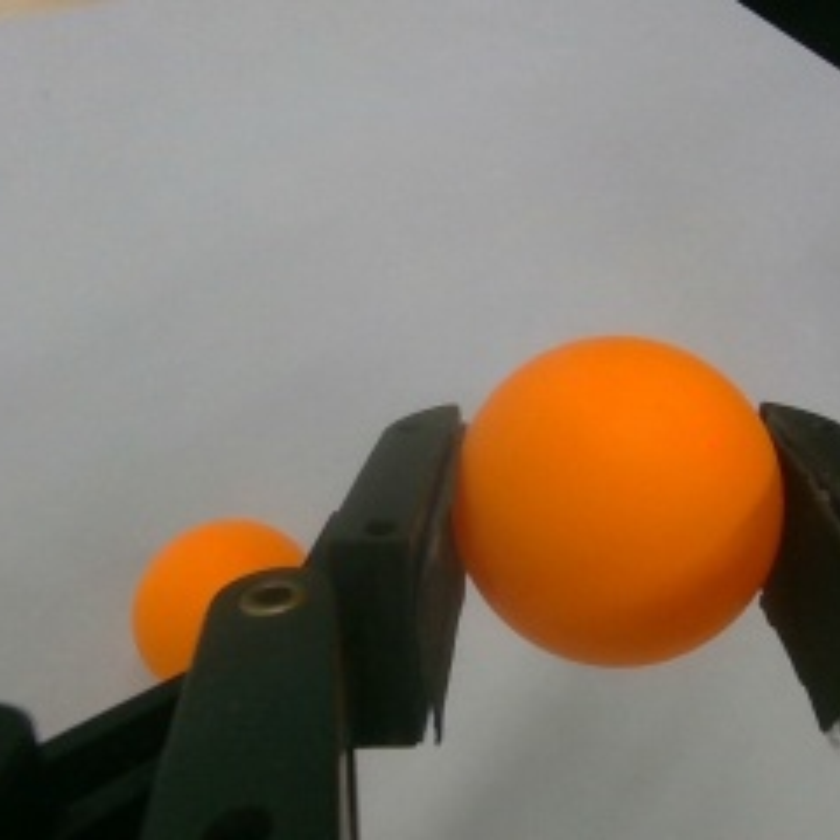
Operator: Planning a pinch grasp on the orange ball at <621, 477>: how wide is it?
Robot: It measures about 3.4 cm.
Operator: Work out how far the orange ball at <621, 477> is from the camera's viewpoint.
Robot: Close to 7.0 cm.
